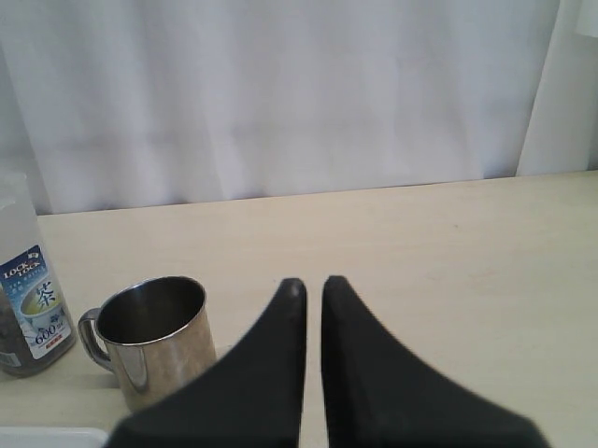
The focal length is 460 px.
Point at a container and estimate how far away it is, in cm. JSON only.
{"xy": [35, 324], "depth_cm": 40.0}
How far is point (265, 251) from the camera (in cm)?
57.1
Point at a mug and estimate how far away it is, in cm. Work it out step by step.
Location: (152, 327)
Endpoints: (102, 367), (205, 308)
Size in pixels = √((205 - 102)² + (367 - 308)²) = 119 px
Real size ≈ 9.9 cm
Distance from the camera = focal length · real size / size in pixels = 460 · 9.9 / 119 = 38.3 cm
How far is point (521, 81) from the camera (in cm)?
64.9
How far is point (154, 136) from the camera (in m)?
0.682
